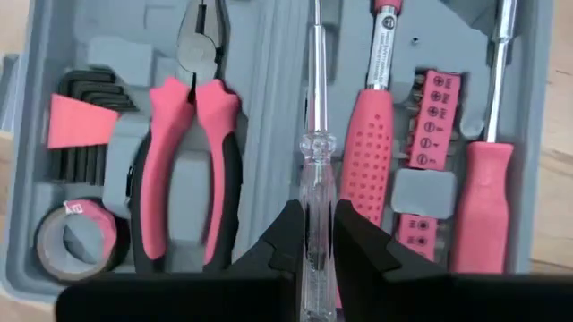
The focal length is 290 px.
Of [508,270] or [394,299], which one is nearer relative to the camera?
[394,299]

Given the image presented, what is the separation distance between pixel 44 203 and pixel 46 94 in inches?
2.24

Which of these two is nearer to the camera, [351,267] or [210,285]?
[210,285]

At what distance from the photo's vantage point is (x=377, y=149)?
0.451 ft

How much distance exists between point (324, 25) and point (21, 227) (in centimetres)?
18.8

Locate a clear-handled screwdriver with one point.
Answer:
(315, 189)

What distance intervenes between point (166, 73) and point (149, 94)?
0.048 feet

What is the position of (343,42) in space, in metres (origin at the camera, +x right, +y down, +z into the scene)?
(0.027, -0.059, 0.142)

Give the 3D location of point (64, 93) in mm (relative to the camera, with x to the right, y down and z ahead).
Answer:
(-117, -36, 151)

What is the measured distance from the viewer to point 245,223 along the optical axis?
5.54 inches

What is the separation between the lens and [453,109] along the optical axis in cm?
14.1

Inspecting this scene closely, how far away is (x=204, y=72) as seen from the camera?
145 millimetres

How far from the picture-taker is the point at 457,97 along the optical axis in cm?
14.2

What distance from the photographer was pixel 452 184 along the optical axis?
140 millimetres

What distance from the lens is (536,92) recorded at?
0.136 m

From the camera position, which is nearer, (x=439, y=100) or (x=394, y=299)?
(x=394, y=299)

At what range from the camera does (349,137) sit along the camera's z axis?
141mm

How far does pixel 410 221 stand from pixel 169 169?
123 millimetres
